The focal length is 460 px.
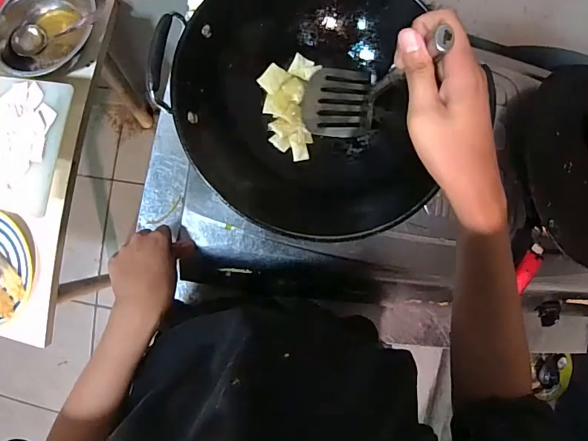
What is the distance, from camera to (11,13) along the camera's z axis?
1.975ft

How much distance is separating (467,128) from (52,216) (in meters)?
0.610

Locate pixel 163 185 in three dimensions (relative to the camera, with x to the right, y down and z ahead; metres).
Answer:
(-0.189, -0.049, 0.646)

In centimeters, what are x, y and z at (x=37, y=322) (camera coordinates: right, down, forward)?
(-39.7, 16.6, 62.5)

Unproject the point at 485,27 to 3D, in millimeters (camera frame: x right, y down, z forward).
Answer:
(294, -286, 606)

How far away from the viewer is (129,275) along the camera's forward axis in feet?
1.478

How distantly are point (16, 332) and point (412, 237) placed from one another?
0.603m

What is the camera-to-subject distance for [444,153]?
0.950 feet

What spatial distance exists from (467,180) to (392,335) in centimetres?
43.6

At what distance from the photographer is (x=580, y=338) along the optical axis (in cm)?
73.9

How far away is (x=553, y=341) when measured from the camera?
0.735m

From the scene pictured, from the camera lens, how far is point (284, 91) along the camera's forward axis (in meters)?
0.522

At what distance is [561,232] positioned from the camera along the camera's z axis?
557 millimetres

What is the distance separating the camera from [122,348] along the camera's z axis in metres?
0.406

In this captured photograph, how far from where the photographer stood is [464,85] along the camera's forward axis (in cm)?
27.8
